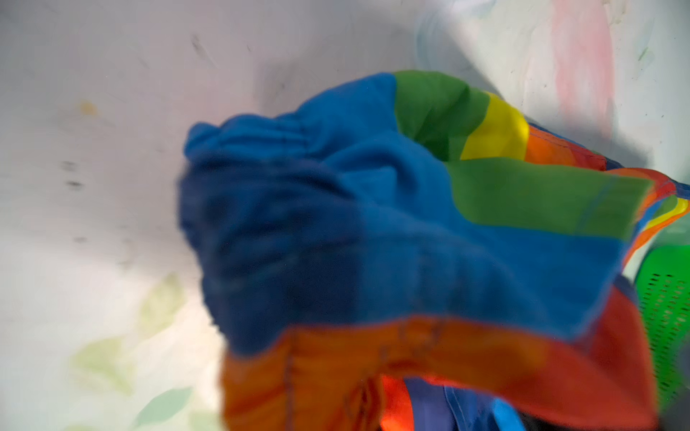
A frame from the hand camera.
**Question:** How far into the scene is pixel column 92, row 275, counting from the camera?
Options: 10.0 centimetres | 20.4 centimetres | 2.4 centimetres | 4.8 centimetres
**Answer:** 10.0 centimetres

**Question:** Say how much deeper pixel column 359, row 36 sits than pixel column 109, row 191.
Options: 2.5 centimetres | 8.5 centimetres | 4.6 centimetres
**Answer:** 2.5 centimetres

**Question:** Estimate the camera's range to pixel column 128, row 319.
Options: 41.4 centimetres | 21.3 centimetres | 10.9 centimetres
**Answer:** 10.9 centimetres

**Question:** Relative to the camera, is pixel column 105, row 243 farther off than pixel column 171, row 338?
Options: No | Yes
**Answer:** No

